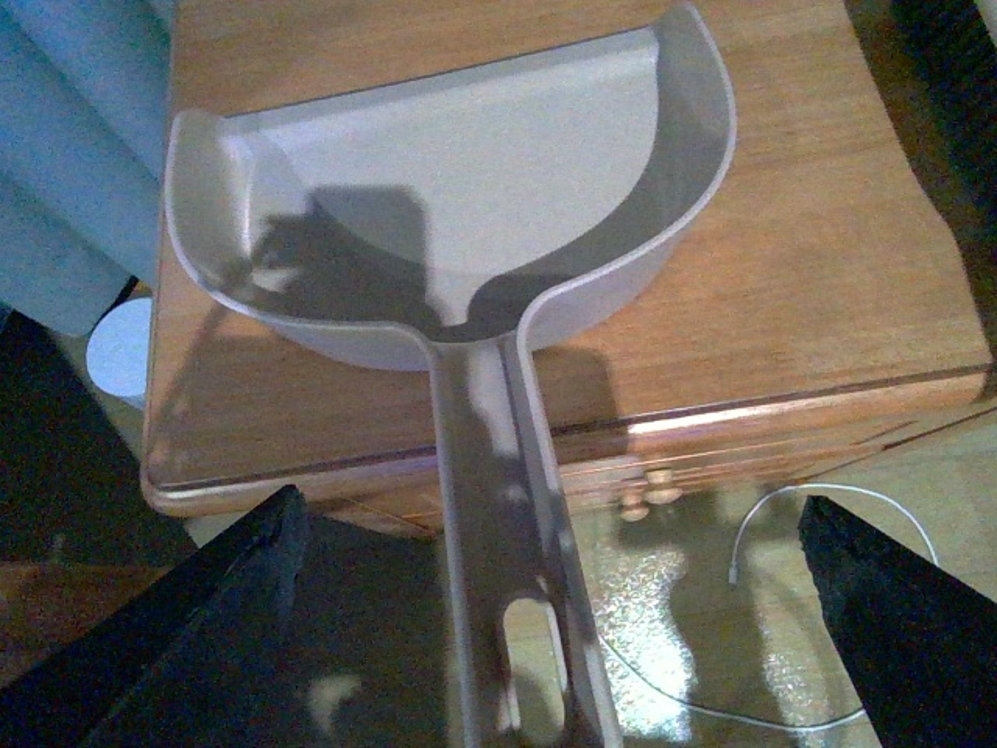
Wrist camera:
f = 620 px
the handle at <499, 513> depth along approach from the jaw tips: 49 mm
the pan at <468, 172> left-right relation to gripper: Left
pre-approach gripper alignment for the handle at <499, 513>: Left: 8 mm / down: 44 mm
